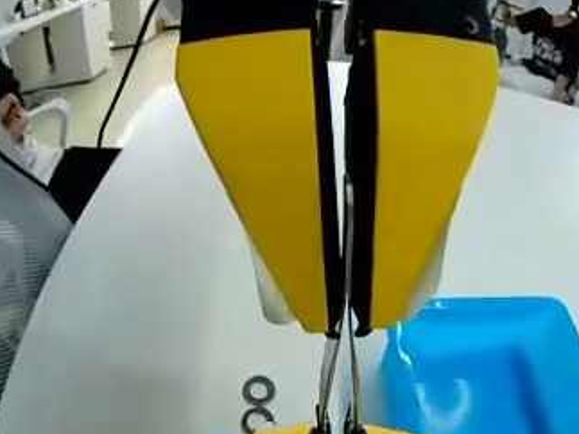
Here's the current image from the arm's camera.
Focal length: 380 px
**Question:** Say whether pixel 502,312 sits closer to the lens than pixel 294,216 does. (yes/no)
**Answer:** no

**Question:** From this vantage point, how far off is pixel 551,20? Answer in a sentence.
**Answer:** The range from the camera to pixel 551,20 is 145.2 centimetres.

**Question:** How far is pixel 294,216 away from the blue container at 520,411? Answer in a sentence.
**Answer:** From pixel 294,216 to the blue container at 520,411 it is 22.6 centimetres.

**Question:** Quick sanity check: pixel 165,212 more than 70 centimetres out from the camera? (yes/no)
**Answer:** no

